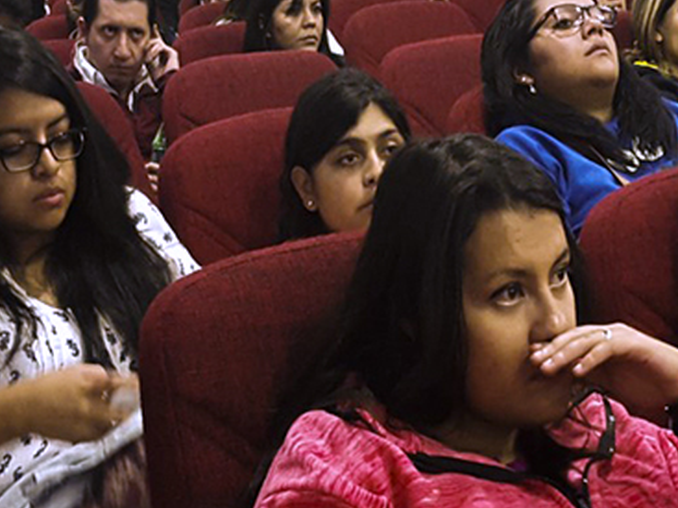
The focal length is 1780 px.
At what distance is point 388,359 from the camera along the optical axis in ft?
4.88

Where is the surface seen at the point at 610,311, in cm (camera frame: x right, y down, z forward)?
(30, 6, 193)

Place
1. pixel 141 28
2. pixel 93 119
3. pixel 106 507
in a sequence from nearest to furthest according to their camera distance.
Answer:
pixel 106 507
pixel 93 119
pixel 141 28

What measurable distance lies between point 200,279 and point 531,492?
35 centimetres

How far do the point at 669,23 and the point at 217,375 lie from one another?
2.78 meters

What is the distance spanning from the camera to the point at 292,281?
5.31 feet

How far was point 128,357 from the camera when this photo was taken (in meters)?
2.12

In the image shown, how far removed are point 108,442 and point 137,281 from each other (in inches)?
16.1

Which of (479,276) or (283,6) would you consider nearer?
(479,276)

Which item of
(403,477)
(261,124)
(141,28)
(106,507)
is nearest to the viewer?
(403,477)

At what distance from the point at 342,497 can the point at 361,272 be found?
238 mm

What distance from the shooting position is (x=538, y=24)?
301cm

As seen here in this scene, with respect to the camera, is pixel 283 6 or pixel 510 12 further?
pixel 283 6

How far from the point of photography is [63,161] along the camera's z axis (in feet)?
6.94

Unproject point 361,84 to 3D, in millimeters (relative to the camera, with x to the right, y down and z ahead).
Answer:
(34, -256, 2711)

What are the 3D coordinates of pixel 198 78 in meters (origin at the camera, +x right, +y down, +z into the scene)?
(-0.29, -0.36, 3.74)

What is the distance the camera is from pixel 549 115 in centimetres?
296

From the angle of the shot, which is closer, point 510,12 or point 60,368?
point 60,368

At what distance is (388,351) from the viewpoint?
58.6 inches

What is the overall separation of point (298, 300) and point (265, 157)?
133cm

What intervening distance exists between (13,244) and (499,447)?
84 centimetres

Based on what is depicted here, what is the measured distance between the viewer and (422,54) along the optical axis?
405 centimetres

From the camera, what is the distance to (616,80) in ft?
9.95
